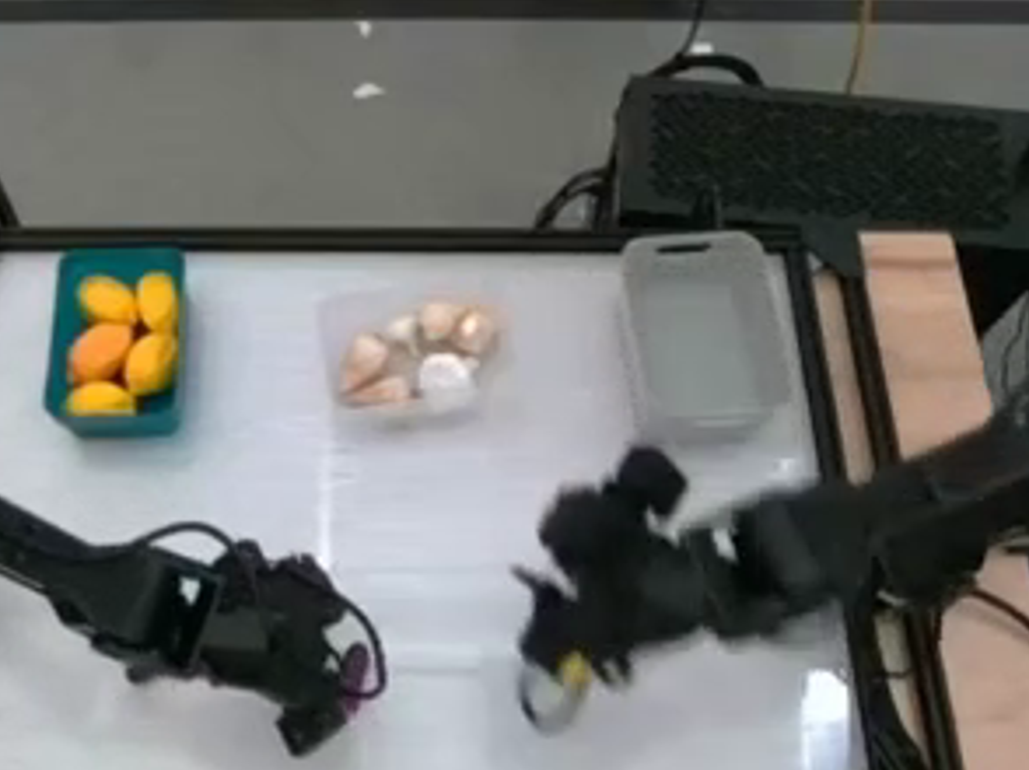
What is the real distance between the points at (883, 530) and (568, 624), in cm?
22.5
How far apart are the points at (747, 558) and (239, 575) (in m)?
0.417
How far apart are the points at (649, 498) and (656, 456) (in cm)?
3.2
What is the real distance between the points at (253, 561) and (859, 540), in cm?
47.0
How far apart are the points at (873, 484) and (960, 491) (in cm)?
4.7
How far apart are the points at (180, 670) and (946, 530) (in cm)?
59.3
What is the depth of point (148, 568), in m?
0.767
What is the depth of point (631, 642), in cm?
68.5
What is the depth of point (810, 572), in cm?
67.2
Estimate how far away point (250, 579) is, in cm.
92.9
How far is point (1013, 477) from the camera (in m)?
0.650
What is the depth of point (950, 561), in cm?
86.7
